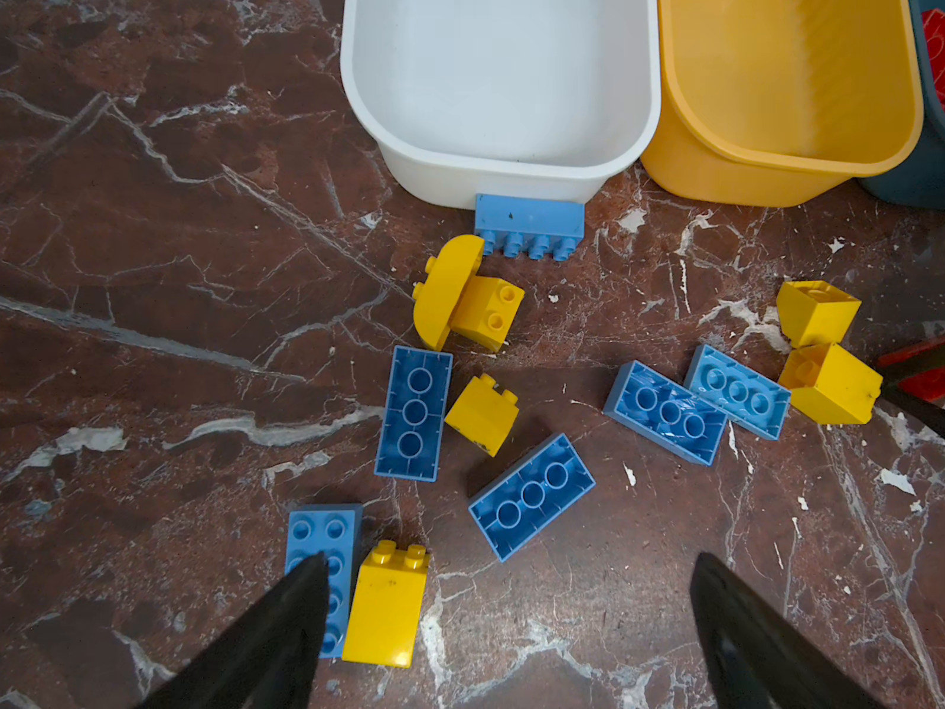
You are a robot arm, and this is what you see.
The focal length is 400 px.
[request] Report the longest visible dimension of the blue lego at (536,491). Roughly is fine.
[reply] 0.07 m
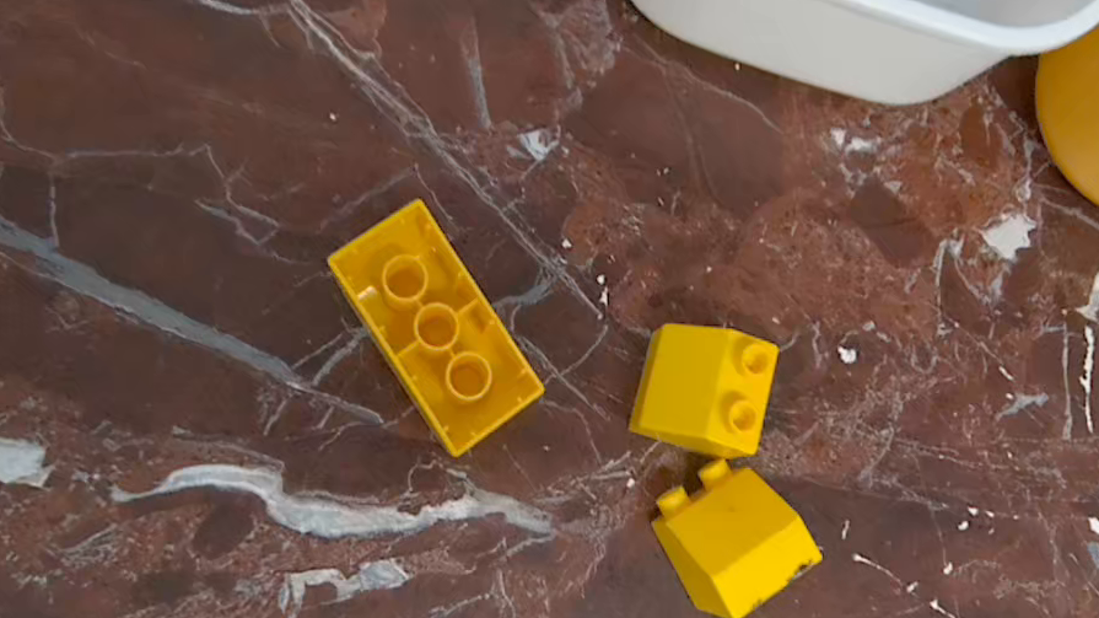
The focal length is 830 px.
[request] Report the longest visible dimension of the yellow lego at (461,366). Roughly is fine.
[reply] 0.06 m
